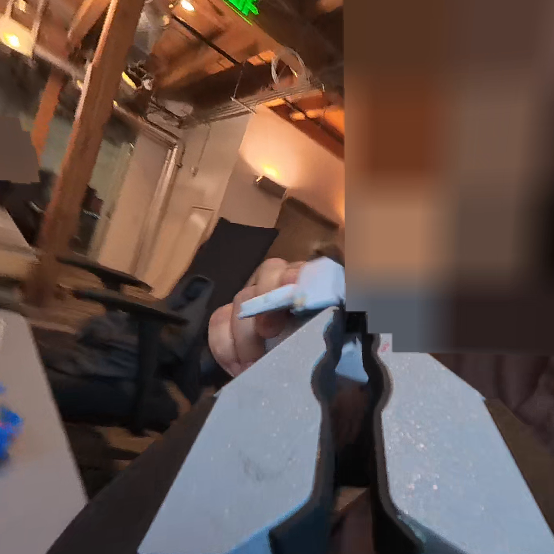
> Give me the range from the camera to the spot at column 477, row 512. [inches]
It's 2.4 in away.
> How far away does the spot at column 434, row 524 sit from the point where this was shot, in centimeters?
It's about 5.9 cm away.
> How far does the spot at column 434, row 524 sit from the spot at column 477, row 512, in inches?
roughly 0.3 in
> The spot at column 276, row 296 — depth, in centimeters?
It's about 20.7 cm away.
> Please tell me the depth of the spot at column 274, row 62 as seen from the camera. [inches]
The camera is 192.6 in from the spot at column 274, row 62.
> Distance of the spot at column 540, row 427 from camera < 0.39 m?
Yes.
